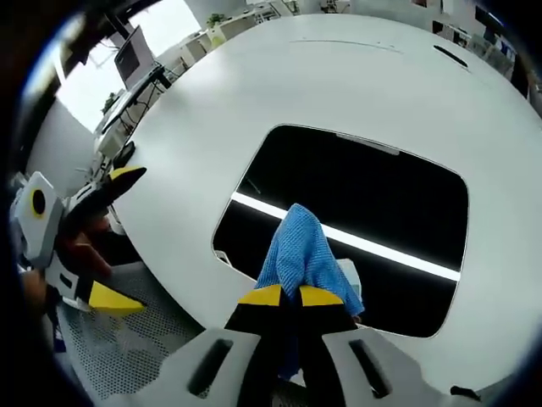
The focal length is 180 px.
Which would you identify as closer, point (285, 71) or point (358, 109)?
point (358, 109)

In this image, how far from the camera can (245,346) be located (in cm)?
4.9

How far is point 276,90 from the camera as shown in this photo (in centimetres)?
23.4

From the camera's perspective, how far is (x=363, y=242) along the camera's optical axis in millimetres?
129

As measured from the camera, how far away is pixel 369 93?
0.613 ft

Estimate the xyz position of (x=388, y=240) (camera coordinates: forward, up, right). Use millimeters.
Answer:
(123, -28, 88)

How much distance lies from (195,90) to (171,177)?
0.896 feet

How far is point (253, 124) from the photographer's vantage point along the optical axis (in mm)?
215

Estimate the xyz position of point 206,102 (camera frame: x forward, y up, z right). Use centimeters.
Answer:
(28.4, 20.1, -14.3)

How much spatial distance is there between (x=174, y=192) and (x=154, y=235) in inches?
2.67

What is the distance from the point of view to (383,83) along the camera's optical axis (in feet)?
0.620

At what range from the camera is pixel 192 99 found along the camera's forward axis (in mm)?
318

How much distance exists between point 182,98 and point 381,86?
44.6 cm

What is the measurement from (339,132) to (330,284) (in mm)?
150

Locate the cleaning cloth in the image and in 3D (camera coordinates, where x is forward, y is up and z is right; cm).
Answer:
[302,254], at (10.5, -3.0, 1.4)

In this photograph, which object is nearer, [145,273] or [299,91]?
[145,273]

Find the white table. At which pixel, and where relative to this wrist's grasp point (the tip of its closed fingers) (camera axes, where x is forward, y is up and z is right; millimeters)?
(339, 76), offset (86, 255, 81)

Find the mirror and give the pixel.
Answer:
[373, 212]

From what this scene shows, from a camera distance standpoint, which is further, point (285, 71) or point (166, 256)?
point (285, 71)

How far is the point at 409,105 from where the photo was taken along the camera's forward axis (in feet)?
0.540
